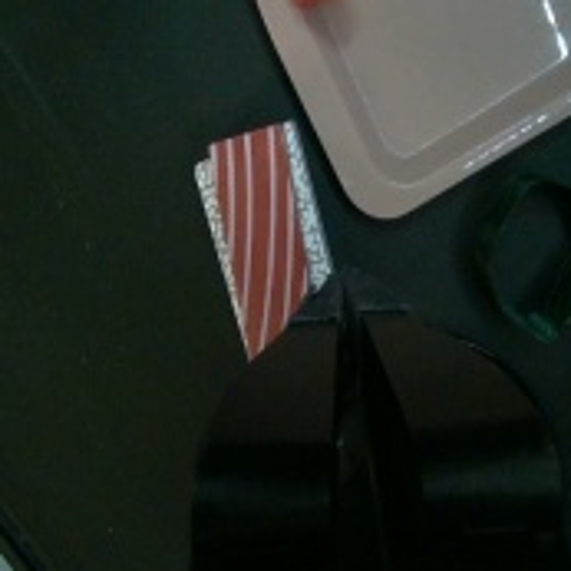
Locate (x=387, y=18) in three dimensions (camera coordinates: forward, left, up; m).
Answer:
(0.180, -0.037, 0.072)

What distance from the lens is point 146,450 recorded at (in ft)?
0.708

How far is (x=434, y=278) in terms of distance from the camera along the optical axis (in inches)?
7.95

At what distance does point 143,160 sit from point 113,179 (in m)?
0.013

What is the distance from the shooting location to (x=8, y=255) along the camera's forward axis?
0.206 meters

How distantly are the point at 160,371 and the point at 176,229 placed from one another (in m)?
0.043

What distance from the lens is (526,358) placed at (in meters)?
0.205

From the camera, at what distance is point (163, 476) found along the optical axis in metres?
0.218

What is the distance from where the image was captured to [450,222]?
0.648 feet

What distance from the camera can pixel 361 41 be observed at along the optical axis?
0.598 ft

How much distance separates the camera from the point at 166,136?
19.3 centimetres

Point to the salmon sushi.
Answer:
(265,232)

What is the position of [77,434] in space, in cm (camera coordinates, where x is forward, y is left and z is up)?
(21.7, 8.3, -4.4)

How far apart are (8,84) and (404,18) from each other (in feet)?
0.483

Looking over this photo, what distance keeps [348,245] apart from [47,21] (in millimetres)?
127
